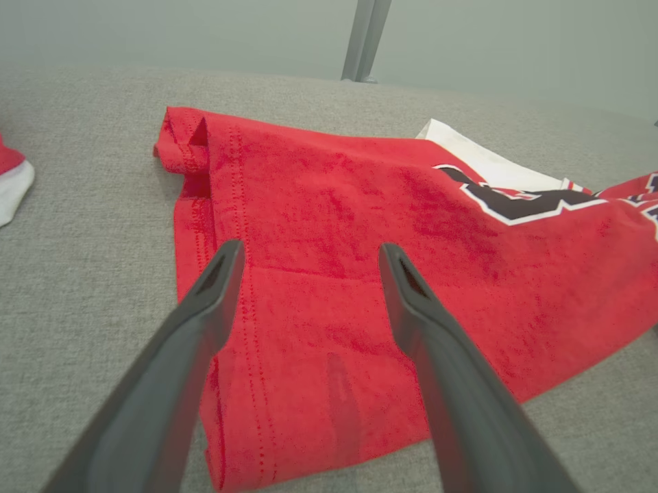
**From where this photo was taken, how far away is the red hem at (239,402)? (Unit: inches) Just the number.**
4.9

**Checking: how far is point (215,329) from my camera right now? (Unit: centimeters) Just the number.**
7.9

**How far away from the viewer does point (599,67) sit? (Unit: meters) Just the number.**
0.792

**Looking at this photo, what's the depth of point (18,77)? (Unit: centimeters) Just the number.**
25.0

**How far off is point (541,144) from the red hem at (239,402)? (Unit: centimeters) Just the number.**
35.8

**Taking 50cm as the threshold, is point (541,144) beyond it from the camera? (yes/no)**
no

